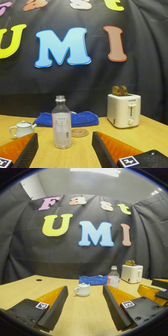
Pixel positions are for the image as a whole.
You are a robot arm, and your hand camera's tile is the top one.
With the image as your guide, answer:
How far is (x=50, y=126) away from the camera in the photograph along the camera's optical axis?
0.480 m

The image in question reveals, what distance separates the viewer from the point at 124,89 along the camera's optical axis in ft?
1.706

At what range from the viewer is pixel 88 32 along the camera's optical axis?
0.689m

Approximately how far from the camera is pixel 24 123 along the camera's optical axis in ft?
1.122

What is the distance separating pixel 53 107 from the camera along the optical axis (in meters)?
0.633

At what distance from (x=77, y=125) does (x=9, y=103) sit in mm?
467

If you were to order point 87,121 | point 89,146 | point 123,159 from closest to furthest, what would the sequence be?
point 123,159
point 89,146
point 87,121

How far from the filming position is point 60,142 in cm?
29.5

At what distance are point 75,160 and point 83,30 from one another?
78.7 centimetres

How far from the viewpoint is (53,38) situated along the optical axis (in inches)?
25.77

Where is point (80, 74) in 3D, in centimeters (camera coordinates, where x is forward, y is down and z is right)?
(66.3, -6.5, -1.9)

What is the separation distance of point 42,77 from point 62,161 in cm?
52.9

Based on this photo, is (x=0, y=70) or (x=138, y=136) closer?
(x=138, y=136)

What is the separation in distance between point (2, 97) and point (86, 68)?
59.9cm

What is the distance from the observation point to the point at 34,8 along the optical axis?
65.4cm

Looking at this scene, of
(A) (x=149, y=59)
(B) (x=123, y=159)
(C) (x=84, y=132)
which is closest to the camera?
(B) (x=123, y=159)

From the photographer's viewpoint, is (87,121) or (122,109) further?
(87,121)

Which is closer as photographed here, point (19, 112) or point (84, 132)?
point (84, 132)

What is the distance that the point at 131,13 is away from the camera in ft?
2.397

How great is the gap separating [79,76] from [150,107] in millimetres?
568

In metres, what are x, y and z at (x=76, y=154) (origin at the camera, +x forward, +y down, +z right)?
(0.264, 0.232, -0.013)

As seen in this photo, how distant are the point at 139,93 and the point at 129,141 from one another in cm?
46.4

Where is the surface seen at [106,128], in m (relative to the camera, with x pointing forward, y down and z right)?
(0.469, 0.229, 0.110)
